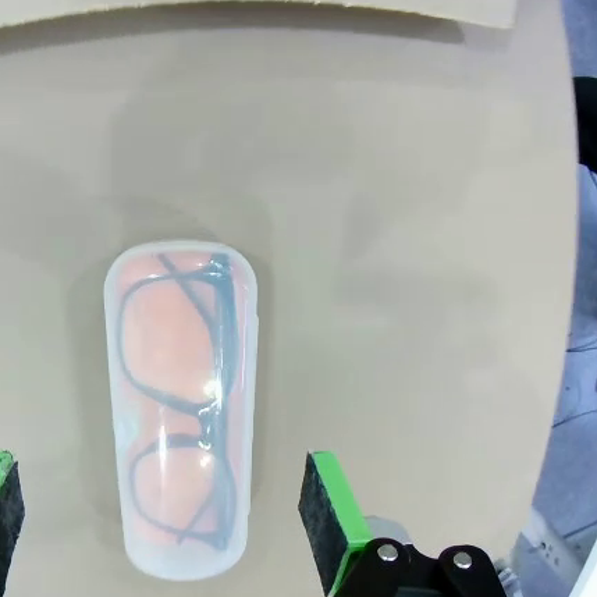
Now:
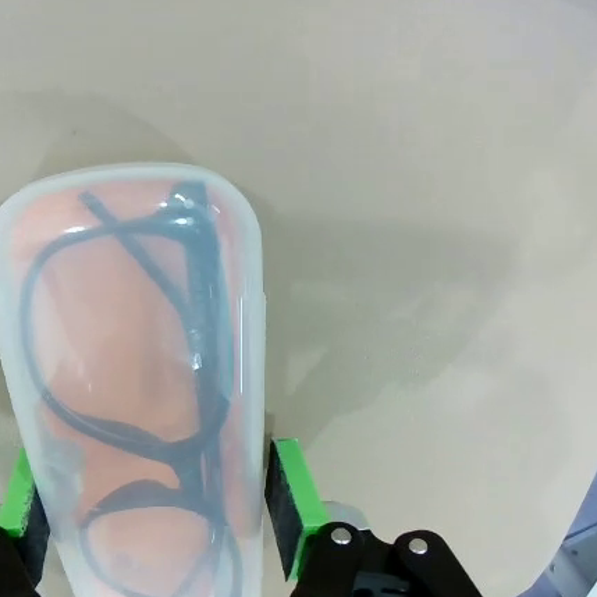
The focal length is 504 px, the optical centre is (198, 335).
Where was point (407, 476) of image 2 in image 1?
[375, 440]
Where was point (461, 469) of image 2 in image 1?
[418, 436]
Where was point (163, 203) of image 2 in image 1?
[204, 264]
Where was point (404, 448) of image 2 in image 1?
[370, 418]
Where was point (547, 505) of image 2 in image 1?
[504, 472]
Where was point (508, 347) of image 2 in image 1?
[440, 343]
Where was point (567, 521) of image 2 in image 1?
[528, 488]
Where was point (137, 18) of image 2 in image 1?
[180, 153]
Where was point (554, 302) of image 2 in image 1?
[474, 310]
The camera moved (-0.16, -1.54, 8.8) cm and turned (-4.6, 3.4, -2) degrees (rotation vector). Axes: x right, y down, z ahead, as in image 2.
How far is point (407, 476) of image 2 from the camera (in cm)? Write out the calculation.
Same point in image 1: (375, 440)
Lens distortion: too large to triangulate
Depth by eye ≈ 17.5 cm
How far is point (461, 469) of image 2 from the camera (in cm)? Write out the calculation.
Same point in image 1: (418, 436)
Lens distortion: too large to triangulate
Depth by eye ≈ 17.9 cm
